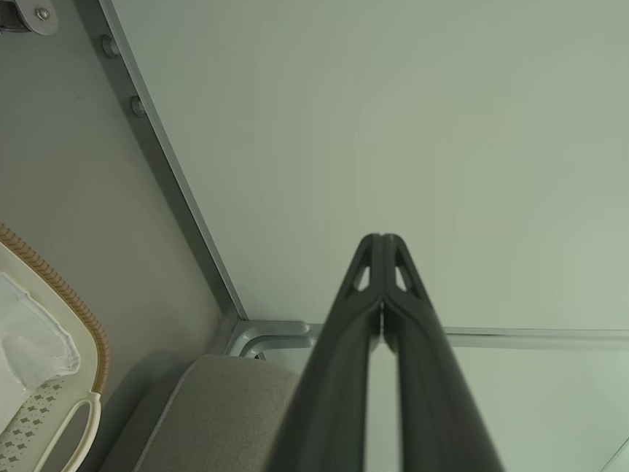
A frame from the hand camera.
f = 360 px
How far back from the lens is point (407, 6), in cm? Somewhere near 44.5 centimetres.
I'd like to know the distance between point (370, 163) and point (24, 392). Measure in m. approx 0.545 metres
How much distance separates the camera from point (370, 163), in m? Around 0.595 metres.
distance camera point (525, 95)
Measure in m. It's roughly 0.467 metres from the lens.
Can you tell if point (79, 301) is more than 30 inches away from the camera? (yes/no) No.
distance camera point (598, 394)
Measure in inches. Depth: 33.7 inches.
